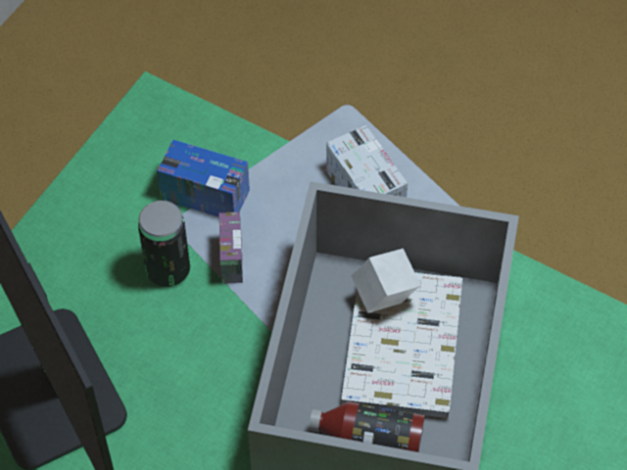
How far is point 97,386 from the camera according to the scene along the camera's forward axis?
7.434 ft

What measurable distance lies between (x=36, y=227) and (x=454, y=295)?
64.5 cm

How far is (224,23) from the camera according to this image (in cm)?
364.7

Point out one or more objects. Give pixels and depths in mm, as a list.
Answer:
- cube [385,280]: 2249 mm

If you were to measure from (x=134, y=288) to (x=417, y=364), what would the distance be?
1.448ft

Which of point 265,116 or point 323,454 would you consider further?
point 265,116

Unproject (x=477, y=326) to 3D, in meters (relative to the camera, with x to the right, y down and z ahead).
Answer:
(0.241, 0.134, 2.325)

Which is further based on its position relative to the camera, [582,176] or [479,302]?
[582,176]

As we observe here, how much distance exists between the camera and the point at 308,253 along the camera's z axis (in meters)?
2.284

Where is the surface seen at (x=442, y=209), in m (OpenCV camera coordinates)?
(0.182, -0.037, 2.237)

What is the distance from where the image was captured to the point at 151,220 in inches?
89.08

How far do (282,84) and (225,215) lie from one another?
48.67 inches

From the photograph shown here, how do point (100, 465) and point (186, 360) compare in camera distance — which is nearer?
point (100, 465)

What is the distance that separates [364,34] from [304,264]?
1464 mm

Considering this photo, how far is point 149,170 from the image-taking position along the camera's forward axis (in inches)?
97.75

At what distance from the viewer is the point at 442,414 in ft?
7.339

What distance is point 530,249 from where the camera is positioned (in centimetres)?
331.1

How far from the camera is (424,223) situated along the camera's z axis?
2.272 m
